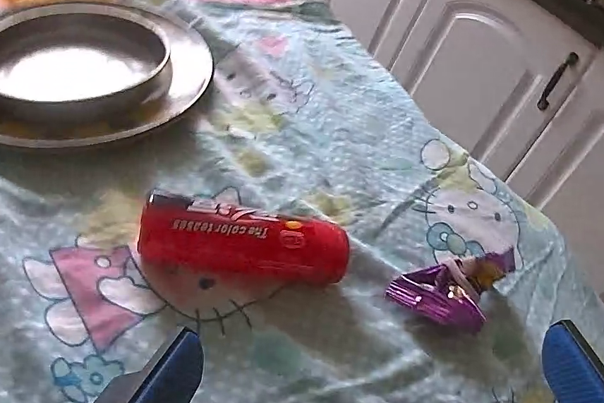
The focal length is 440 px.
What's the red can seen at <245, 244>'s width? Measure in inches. roughly 1.2 inches
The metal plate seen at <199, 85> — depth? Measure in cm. roughly 25.3 centimeters
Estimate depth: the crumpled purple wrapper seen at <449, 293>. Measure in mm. roughly 215 millimeters
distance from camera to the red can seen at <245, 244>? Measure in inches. roughly 6.8 inches
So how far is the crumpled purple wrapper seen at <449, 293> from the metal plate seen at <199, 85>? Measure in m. roughly 0.195 meters
